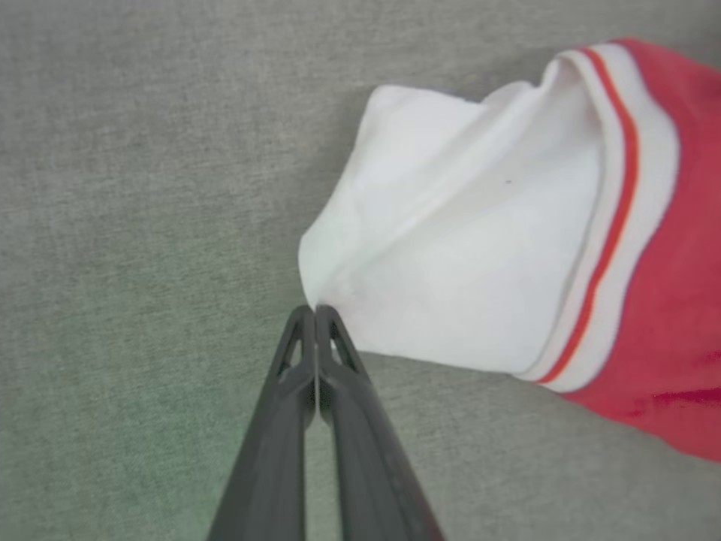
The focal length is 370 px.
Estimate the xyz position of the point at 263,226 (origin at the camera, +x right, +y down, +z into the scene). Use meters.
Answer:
(-0.034, -0.016, 0.128)

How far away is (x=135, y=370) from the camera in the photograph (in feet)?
0.372

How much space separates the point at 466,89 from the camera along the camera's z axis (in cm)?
15.3

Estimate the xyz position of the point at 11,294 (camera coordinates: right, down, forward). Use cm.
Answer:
(-11.5, 0.7, 10.6)

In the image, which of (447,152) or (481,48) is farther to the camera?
(481,48)

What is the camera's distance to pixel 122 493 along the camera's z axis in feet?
0.361

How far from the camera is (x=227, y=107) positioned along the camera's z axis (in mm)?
129

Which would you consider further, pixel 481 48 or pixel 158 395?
pixel 481 48

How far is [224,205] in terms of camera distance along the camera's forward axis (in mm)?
125

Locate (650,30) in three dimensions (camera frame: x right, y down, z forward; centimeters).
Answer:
(13.6, -11.2, 18.2)

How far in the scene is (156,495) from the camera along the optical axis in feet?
0.369

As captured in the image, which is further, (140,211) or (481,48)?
(481,48)

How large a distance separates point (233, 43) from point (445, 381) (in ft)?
0.487

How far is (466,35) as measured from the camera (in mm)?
156

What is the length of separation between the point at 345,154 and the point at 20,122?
0.375ft

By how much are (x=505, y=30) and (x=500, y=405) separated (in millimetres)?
154

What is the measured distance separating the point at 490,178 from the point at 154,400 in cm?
13.2

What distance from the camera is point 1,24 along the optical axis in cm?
11.5

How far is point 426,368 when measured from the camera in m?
0.138

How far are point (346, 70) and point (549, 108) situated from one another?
0.236 feet

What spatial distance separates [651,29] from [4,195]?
28.0 cm
